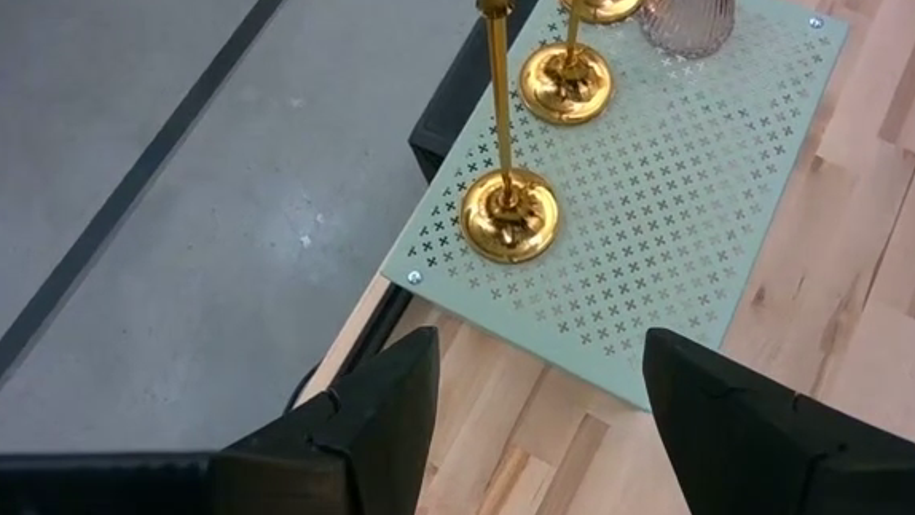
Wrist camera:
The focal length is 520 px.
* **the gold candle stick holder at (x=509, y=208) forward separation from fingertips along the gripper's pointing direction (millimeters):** 230
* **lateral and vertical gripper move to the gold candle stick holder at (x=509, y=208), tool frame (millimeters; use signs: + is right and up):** (-3, -28)
